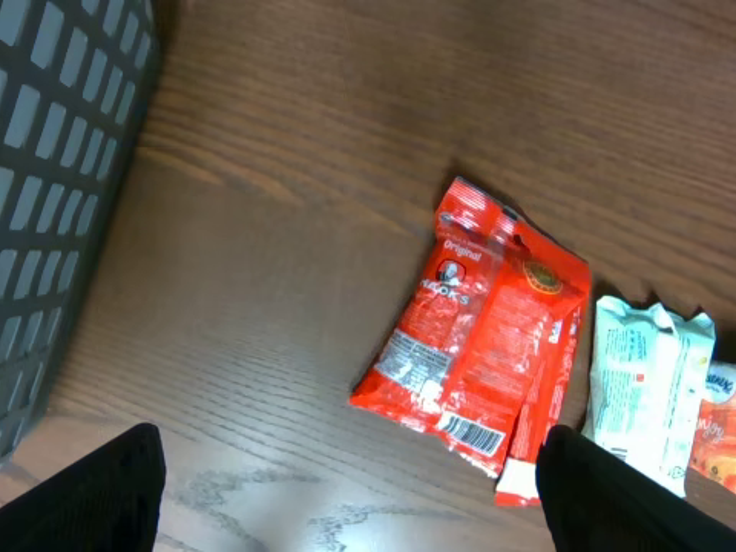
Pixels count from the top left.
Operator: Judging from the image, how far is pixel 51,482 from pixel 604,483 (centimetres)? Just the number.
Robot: 8.0
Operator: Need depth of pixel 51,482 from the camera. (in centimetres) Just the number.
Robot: 6.8
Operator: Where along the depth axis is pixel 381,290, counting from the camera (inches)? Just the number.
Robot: 13.7
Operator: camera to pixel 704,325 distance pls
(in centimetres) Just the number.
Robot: 34.4
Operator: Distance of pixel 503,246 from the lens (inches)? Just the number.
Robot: 13.0
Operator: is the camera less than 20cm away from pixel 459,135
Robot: No
